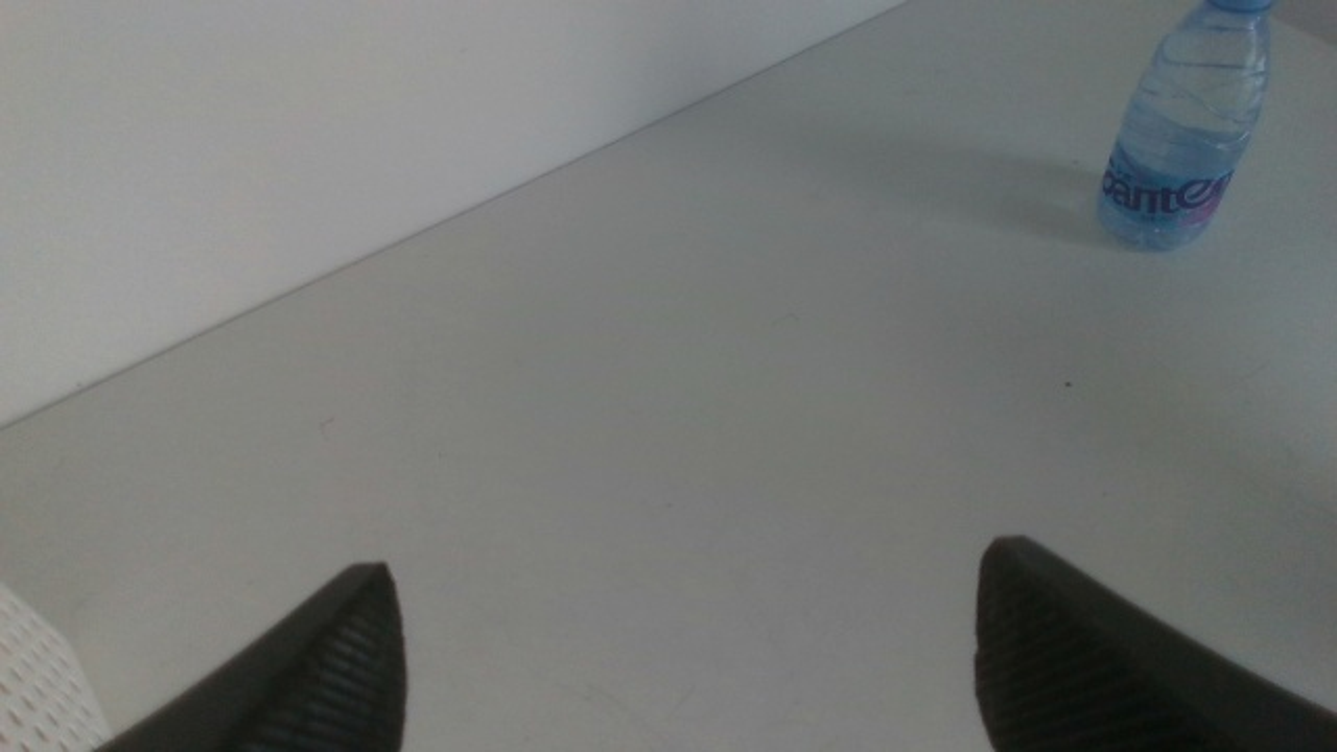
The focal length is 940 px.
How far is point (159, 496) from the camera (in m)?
0.536
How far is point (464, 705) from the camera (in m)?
0.435
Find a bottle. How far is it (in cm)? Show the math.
Position in the image: (1191, 118)
Opposite edges: (1136, 92), (1246, 143)
Apparent size = √((1246 − 1136)² + (143 − 92)²) = 121 px
True size ≈ 6.0 cm
Depth = focal length × true size / apparent size = 940 × 6.0 / 121 = 46.6 cm
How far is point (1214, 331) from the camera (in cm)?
52.7
